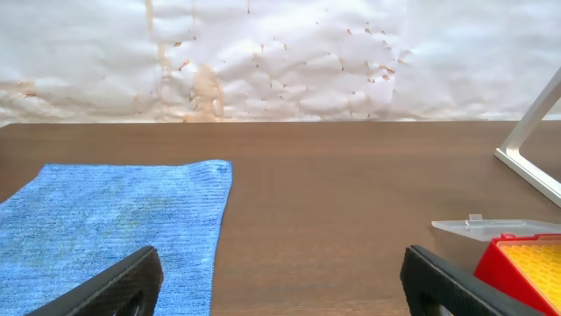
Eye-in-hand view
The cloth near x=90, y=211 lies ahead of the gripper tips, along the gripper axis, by 20 centimetres.
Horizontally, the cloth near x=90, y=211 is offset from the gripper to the left.
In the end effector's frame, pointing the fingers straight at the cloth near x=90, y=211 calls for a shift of 24 centimetres to the left and 14 centimetres down.
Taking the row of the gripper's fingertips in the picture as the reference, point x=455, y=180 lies above it.
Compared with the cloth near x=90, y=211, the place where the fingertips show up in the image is lower.
